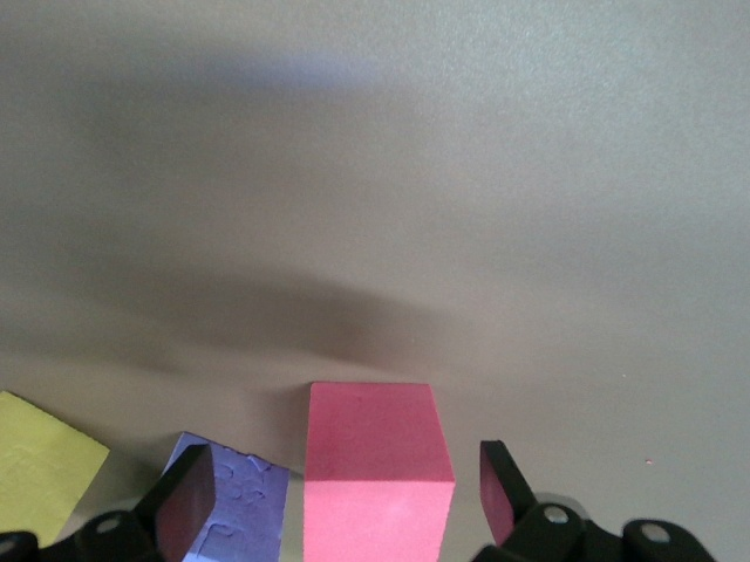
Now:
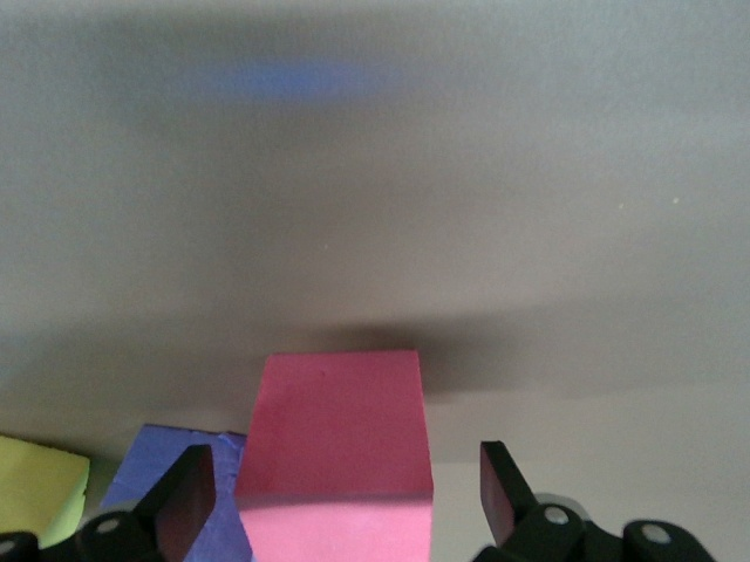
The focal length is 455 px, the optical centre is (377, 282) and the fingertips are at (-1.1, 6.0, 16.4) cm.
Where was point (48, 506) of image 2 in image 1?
[76, 484]
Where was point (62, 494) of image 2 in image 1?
[87, 476]
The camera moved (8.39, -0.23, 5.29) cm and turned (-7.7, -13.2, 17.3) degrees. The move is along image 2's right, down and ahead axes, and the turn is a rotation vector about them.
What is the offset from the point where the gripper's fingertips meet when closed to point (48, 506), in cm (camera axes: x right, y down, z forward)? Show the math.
Same point in image 1: (76, 484)
Lens distortion: small
Corrected for the turn = (76, 484) rotated by (7.7, 13.2, -17.3) degrees = (271, 453)
Parallax in x = 271 - 48 = 223 px
Pixels from centre = 271 - 377 = -106 px
Depth = (focal length * move right - pixels from centre * move ahead) / parallax = (455 * 8.39 - (-106) * 5.29) / 223 = (3817.45 - (-560.74)) / 223 = 4378.19 / 223 = 19.6 cm
Right of the camera ≈ -14.3 cm
Down from the camera ≈ 9.8 cm
From the fingertips = (right, down, depth) - fingertips = (-14.3, 9.8, 19.6) - (-1.1, 6.0, 16.4) = (-13.2, 3.8, 3.2) cm
Is that point where the fingertips would close? no
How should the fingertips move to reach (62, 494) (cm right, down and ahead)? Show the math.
Same point in image 1: (87, 476)
Lens distortion: small
Corrected for the turn = (87, 476) rotated by (7.7, 13.2, -17.3) degrees = (277, 445)
Parallax in x = 277 - 62 = 215 px
Pixels from centre = 277 - 377 = -100 px
Depth = (focal length * move right - pixels from centre * move ahead) / parallax = (455 * 8.39 - (-100) * 5.29) / 215 = (3817.45 - (-529)) / 215 = 4346.45 / 215 = 20.2 cm
Right of the camera ≈ -14.2 cm
Down from the camera ≈ 9.5 cm
From the fingertips = (right, down, depth) - fingertips = (-14.2, 9.5, 20.2) - (-1.1, 6.0, 16.4) = (-13.1, 3.5, 3.8) cm
Is that point where the fingertips would close? no
